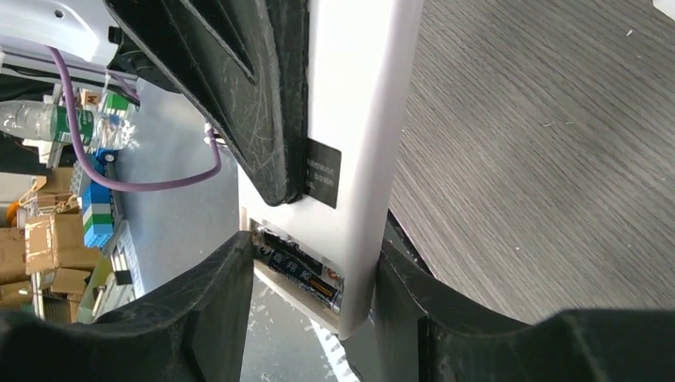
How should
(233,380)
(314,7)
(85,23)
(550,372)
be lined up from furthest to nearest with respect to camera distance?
(85,23), (233,380), (314,7), (550,372)

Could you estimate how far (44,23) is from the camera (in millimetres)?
300

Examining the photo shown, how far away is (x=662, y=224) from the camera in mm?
196

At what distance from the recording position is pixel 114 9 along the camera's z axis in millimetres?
107

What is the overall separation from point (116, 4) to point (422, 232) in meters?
0.232

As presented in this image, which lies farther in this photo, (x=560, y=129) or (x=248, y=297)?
(x=560, y=129)

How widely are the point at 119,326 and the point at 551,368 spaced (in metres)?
0.056

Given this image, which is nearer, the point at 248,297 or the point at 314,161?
the point at 314,161

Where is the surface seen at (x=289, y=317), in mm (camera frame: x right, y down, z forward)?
(-46, 122, 387)

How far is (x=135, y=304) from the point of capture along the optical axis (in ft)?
0.259

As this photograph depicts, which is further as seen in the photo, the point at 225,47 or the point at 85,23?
the point at 85,23

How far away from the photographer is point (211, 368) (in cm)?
8.6

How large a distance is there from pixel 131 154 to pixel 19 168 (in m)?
0.717

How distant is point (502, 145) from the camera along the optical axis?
0.824ft

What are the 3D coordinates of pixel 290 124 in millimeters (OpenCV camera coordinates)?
(-12, -16, 101)

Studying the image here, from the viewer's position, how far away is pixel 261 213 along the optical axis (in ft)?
0.434

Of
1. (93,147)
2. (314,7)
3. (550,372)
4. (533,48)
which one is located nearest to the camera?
(550,372)

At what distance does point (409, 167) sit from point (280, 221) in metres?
0.187

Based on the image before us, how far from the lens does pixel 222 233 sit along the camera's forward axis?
1.568ft

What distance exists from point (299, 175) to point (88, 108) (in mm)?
734

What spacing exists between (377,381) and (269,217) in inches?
9.09

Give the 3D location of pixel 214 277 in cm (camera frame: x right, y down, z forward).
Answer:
(-3.0, 2.1, 9.6)

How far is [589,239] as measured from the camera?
0.711ft
